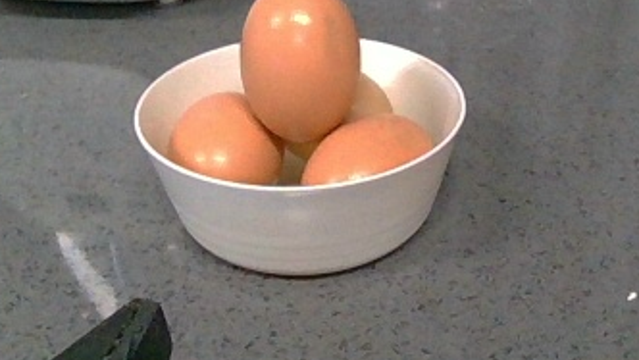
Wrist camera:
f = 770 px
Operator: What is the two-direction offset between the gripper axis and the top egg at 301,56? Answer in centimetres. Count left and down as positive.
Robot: [4.3, 3.3]
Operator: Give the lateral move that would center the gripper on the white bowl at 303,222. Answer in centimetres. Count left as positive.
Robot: 4.0
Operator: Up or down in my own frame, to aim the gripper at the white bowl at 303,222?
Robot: down
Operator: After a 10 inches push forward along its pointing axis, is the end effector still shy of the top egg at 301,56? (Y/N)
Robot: N
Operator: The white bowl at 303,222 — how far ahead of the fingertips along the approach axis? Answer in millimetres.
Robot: 123
